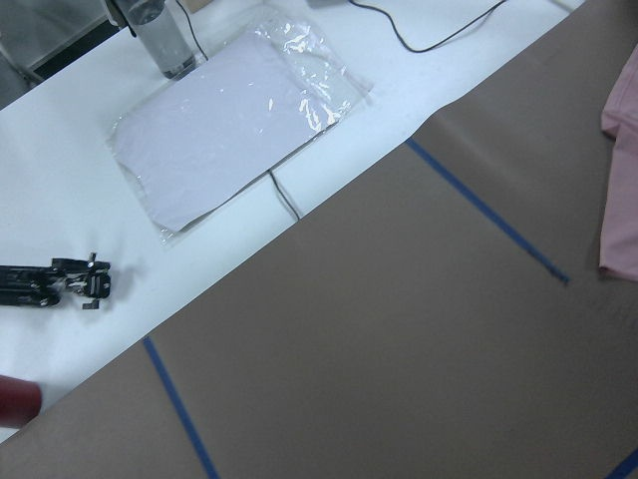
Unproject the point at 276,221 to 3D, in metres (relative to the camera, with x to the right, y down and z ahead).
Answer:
(-0.066, -0.033, 0.713)

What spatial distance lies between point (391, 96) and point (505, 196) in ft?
1.03

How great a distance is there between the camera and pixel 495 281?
1.650ft

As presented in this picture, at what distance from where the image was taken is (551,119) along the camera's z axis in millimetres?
572

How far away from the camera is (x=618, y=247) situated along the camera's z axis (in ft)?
1.60

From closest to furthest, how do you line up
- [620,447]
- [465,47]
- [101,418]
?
1. [620,447]
2. [101,418]
3. [465,47]

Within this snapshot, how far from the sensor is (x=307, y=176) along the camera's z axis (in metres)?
0.74

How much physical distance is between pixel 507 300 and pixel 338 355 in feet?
0.62

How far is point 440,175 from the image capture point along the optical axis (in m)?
0.57

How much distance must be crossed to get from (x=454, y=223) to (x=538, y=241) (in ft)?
0.30

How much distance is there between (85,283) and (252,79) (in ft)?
1.48

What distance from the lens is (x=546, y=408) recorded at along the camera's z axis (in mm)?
441

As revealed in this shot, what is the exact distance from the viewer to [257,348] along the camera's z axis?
0.53m

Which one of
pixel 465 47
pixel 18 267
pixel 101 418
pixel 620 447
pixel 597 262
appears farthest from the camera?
pixel 465 47

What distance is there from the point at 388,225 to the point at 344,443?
0.25 meters

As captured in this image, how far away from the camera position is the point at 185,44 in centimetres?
88.5

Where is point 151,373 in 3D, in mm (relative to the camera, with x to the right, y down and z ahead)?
(-197, 154, 543)

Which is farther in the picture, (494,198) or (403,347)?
(494,198)

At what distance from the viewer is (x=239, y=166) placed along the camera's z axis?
0.77 metres

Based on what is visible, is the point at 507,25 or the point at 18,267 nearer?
the point at 18,267

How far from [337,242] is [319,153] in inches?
9.40

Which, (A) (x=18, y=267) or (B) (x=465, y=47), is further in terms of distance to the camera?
(B) (x=465, y=47)

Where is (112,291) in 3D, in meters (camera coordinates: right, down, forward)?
(-0.322, 0.077, 0.719)
